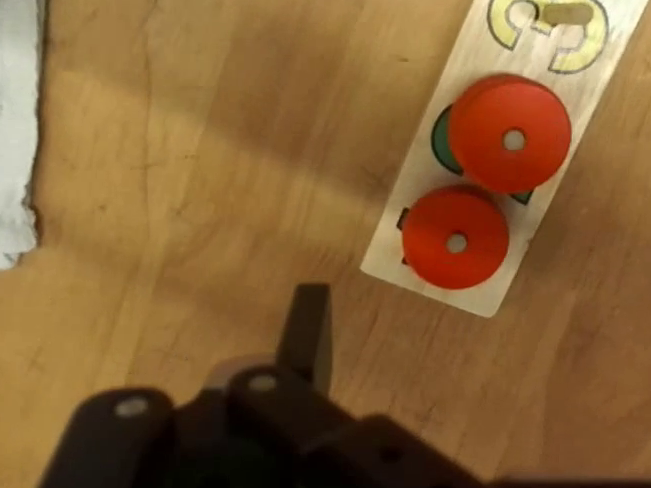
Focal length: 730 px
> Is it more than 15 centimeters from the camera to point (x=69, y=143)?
Yes
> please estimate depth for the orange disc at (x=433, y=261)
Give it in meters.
Close to 0.251 meters.
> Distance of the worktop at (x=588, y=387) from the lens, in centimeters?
Depth: 28.6 centimeters.
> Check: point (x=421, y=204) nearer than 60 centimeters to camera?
Yes
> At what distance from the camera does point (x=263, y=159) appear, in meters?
It's about 0.265 meters away.
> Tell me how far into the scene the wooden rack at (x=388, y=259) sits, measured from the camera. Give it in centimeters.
Approximately 26.8 centimeters.
